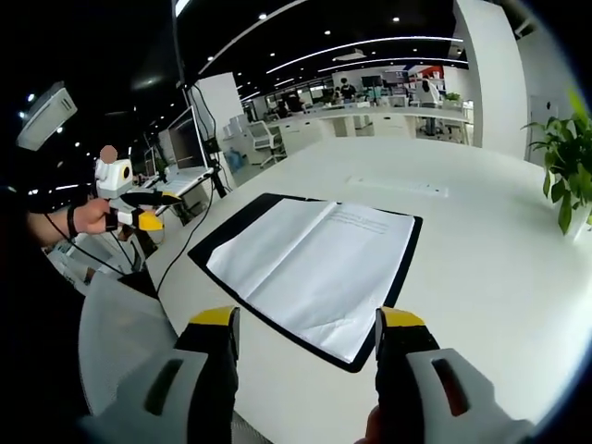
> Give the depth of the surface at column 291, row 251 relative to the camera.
0.359 metres.
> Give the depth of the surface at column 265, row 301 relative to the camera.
0.280 metres.
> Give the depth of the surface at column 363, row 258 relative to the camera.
0.304 metres.
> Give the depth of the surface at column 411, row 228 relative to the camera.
0.335 metres.
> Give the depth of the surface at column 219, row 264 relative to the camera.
0.387 metres.
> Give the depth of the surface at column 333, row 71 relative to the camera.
4.399 metres.
